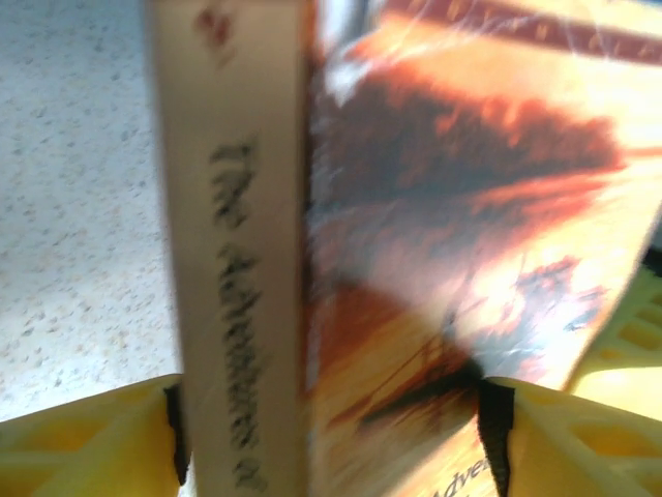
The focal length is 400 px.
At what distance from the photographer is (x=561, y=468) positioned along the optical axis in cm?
6.0

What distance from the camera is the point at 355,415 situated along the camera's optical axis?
7.2 cm

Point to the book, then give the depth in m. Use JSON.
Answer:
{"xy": [414, 207], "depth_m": 0.063}

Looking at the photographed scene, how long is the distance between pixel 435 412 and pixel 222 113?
7.4 centimetres

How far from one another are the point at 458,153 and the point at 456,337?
0.123 ft

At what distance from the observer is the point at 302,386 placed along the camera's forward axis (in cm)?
6.3

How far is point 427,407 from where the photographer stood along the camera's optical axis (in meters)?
0.085

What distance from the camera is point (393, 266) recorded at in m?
0.064

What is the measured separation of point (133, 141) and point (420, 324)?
10.03 inches

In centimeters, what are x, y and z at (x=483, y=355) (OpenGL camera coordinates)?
(3.4, -2.4, -9.0)

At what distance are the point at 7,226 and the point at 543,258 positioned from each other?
243mm

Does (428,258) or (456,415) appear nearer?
(428,258)

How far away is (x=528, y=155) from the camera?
0.073 metres

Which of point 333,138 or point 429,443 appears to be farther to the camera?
point 429,443

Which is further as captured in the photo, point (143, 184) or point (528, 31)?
point (143, 184)

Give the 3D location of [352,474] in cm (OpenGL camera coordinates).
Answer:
(0.4, -4.4, -7.8)

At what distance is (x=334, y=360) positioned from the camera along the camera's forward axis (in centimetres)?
6.4

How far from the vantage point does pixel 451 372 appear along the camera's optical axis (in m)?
0.085
